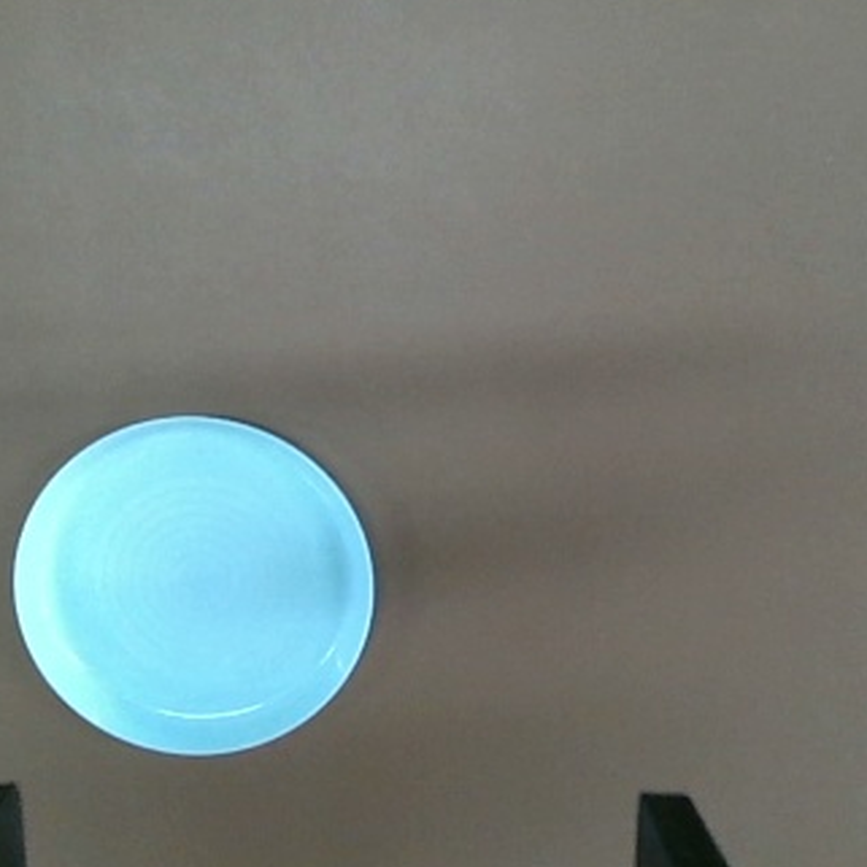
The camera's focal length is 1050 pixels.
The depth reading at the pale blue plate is 557 millimeters.
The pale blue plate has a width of 187 millimeters.
